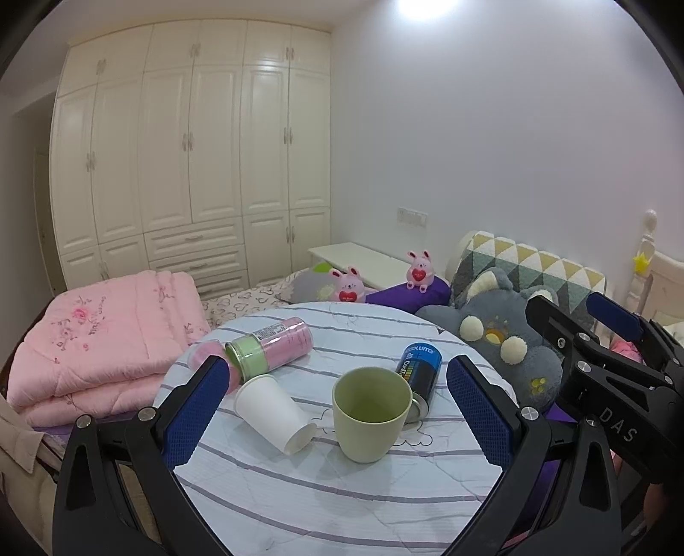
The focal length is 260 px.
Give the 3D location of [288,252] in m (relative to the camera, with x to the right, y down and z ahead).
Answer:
(-0.401, -0.245, 2.197)

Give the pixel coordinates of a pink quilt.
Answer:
(102, 333)

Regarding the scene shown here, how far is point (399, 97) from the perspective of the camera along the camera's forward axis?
1321 millimetres

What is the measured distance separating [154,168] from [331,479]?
1.98 meters

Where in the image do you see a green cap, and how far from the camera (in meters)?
(248, 356), 0.357 meters

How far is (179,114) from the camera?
1.34 m

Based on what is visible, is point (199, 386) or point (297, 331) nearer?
point (199, 386)

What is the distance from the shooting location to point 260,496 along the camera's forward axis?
0.657ft

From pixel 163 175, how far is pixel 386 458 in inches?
78.03

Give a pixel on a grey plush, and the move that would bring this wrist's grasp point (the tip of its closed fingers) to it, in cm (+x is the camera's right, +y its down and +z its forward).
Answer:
(500, 333), offset (54.3, 13.7, 60.9)

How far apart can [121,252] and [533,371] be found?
7.716 feet

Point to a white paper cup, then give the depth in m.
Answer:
[271, 412], 0.262 m

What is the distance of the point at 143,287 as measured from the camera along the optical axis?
107.4 cm

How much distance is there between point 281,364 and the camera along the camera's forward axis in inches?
15.64

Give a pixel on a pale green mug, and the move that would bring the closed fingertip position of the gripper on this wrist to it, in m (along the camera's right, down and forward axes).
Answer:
(369, 412), offset (0.040, 0.122, 0.156)

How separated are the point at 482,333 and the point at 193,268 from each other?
1.88 m

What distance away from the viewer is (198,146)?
1.51 metres

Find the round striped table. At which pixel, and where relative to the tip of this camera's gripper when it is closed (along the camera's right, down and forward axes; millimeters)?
(342, 492), offset (7, 187, 81)

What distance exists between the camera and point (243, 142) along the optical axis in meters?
1.68

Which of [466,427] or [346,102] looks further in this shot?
[346,102]

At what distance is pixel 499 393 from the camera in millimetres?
75

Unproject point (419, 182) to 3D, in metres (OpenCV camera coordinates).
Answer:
(0.482, -0.573, 1.398)

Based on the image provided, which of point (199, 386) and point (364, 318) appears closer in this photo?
point (199, 386)
